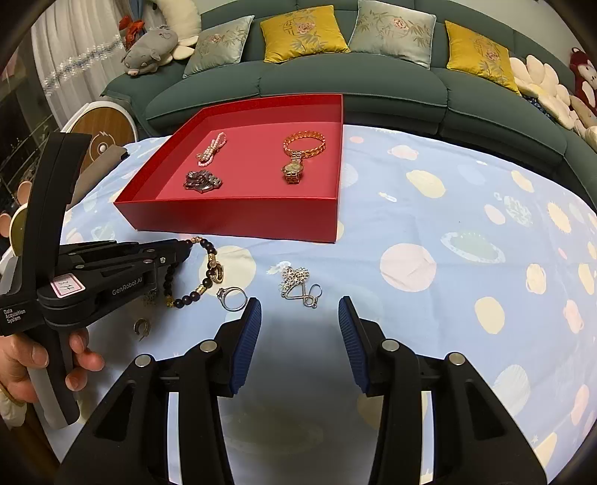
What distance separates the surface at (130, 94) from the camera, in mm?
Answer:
810
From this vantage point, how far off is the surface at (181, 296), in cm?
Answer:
17.5
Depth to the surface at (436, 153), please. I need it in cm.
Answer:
25.5
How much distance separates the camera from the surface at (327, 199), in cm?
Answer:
15.0
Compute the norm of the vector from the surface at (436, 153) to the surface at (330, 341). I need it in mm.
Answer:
275
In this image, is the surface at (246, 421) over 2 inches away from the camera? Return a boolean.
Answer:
true
